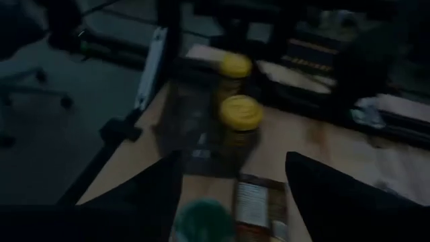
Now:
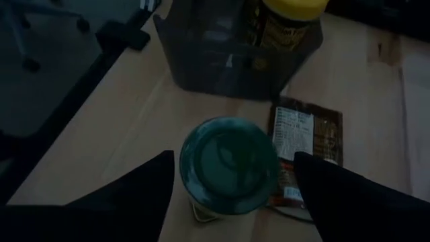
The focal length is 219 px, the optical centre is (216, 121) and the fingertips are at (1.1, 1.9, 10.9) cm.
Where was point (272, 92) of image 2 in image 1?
[235, 171]
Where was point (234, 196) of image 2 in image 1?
out of view
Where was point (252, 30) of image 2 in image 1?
[216, 133]
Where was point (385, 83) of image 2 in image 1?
[317, 159]
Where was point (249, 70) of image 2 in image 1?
[216, 159]
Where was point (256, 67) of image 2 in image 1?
[222, 156]
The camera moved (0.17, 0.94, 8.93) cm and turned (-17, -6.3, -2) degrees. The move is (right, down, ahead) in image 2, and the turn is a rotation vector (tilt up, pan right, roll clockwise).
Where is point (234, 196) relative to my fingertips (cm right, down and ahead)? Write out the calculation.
In image 1: out of view, so can't triangulate
Estimated depth ≈ 9.1 cm
Right of the camera = (x - centre x) · depth / focal length = (234 - 216) · 9.1 / 219 = 0.7 cm
Down from the camera = (y - centre y) · depth / focal length = (196 - 121) · 9.1 / 219 = 3.1 cm
From the fingertips = (right, down, depth) - fingertips = (0.7, 3.1, 9.1) - (1.1, 1.9, 10.9) = (-0.4, 1.2, -1.8) cm
Would the fingertips close on that exact spot? yes
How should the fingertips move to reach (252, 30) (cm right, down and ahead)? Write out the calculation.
In image 1: (216, 133)
Lens distortion: small
Corrected for the turn = (216, 133) rotated by (17, 6.3, 2) degrees = (241, 67)
Parallax in y = 67 - 30 = 37 px
Pixels from centre = 67 - 121 = -54 px
Depth = (focal length · move down - pixels from centre · move ahead) / parallax = (219 · 0.94 - (-54) · 8.93) / 37 = (205.86 - (-482.22)) / 37 = 688.08 / 37 = 18.6 cm
Right of the camera = (x - centre x) · depth / focal length = (252 - 216) · 18.6 / 219 = 3.1 cm
Down from the camera = (y - centre y) · depth / focal length = (30 - 121) · 18.6 / 219 = -7.7 cm
From the fingertips = (right, down, depth) - fingertips = (3.1, -7.7, 18.6) - (1.1, 1.9, 10.9) = (2.0, -9.6, 7.7) cm
Would the fingertips close on that exact spot? no
